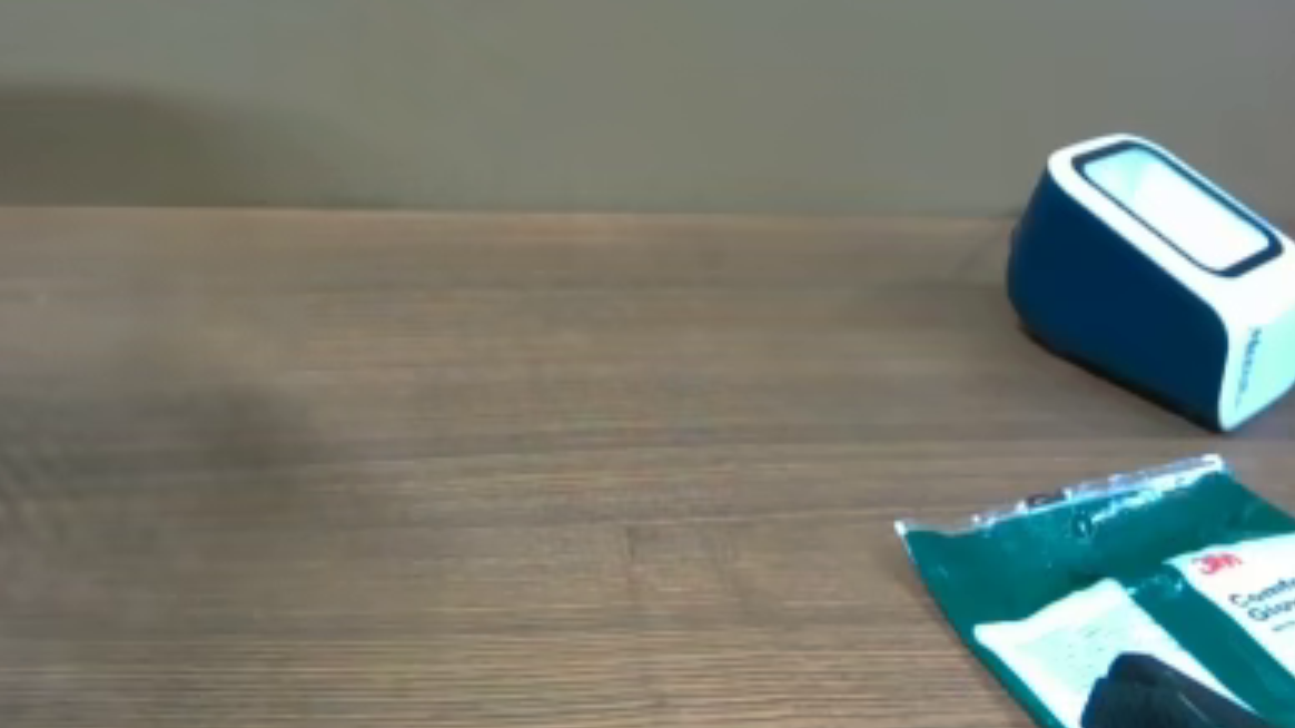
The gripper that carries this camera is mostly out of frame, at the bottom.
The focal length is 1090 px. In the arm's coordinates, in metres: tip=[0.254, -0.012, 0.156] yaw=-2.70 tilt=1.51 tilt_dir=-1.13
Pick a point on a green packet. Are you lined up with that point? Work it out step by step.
Green packet: pixel (1219, 622)
Spot straight below the gripper: below the image
Error right in the image ≈ 0.222 m
Error up in the image ≈ 0.180 m
Image right, in the arm's axes = (cos(yaw), sin(yaw)) = (cos(-2.70), sin(-2.70)) = (-0.904, -0.427)
Image up, in the arm's axes = (-sin(yaw), cos(yaw)) = (0.427, -0.904)
Move = error right × image right + error up × image up = 0.222 × (-0.904, -0.427) + 0.180 × (0.427, -0.904) = (-0.124, -0.258) m
Goal = tip + move = (0.254, -0.012) + (-0.124, -0.258) = (0.130, -0.270) m
Distance to move = √((-0.124)² + (-0.258)²) = 0.286 m
Lined up (within 0.02 m)? 0.286 ≥ 0.02, so no
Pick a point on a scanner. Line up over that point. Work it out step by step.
Scanner: pixel (1163, 282)
Spot straight below the gripper: below the image
Error right in the image ≈ 0.271 m
Error up in the image ≈ 0.337 m
Image right, in the arm's axes = (cos(yaw), sin(yaw)) = (cos(-2.70), sin(-2.70)) = (-0.904, -0.427)
Image up, in the arm's axes = (-sin(yaw), cos(yaw)) = (0.427, -0.904)
Move = error right × image right + error up × image up = 0.271 × (-0.904, -0.427) + 0.337 × (0.427, -0.904) = (-0.101, -0.420) m
Goal = tip + move = (0.254, -0.012) + (-0.101, -0.420) = (0.153, -0.432) m
Distance to move = √((-0.101)² + (-0.420)²) = 0.432 m
Lined up before moving (within 0.02 m)? 0.432 ≥ 0.02, so no
